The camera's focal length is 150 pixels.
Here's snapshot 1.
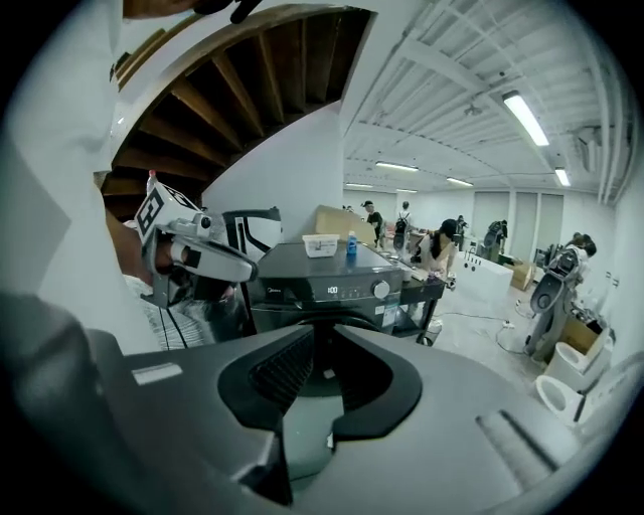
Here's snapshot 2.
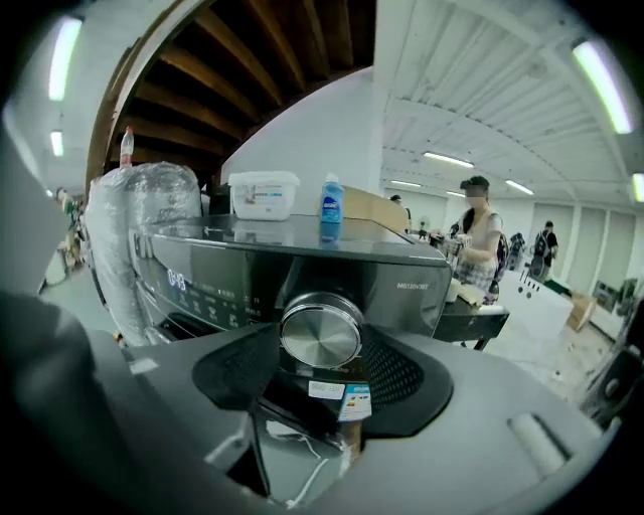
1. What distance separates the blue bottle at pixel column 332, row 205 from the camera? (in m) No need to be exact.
0.3 m
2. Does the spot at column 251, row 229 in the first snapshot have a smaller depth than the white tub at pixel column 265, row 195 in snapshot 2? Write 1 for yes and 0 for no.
0
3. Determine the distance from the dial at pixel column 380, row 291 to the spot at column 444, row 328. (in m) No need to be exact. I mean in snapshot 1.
1.9 m
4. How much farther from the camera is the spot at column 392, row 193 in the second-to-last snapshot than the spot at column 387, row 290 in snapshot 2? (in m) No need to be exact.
5.6 m
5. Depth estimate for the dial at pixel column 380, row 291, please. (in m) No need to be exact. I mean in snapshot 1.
0.5 m
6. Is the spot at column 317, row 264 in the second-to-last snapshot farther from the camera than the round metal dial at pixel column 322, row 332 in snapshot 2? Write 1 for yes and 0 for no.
1
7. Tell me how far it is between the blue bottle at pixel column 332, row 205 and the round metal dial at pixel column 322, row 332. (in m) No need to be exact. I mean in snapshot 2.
0.3 m
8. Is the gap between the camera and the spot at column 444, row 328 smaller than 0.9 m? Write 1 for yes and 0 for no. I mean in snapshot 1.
0
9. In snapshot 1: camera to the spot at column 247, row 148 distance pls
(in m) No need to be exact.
1.5 m
